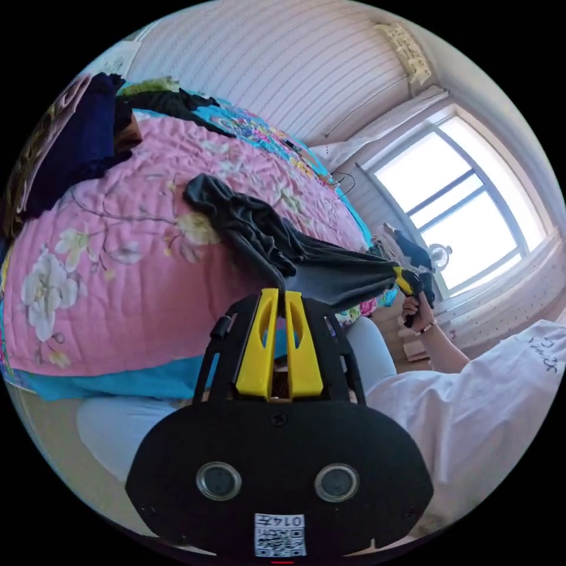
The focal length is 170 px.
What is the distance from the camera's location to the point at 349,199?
6.382ft

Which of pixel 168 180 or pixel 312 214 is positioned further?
pixel 312 214

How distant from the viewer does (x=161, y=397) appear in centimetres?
18.3

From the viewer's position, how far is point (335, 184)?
123.2cm

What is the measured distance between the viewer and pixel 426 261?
0.72m

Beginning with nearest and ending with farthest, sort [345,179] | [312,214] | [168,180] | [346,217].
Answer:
[168,180] → [312,214] → [346,217] → [345,179]

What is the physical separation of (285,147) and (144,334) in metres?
1.39

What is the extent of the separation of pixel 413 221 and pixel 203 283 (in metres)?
2.28

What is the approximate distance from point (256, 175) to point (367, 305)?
703 millimetres

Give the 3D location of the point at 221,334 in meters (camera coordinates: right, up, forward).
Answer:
(-0.033, -0.024, 0.080)

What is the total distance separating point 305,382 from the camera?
62 mm

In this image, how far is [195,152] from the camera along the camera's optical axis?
1.159 feet

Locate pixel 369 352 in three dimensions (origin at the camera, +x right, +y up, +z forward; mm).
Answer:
(245, -191, 429)

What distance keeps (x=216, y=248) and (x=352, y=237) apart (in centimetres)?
85.9

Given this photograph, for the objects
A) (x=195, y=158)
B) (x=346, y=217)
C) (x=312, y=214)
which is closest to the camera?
(x=195, y=158)

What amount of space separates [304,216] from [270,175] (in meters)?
0.23

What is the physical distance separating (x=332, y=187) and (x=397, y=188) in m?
1.23

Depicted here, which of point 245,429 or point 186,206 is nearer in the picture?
point 245,429

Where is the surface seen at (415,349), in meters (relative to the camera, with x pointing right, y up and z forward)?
(1.318, -0.625, 1.306)

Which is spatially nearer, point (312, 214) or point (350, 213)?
point (312, 214)

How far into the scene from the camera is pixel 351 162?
5.856 ft

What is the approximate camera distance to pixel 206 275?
26.1 cm

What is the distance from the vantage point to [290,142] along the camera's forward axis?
1069mm
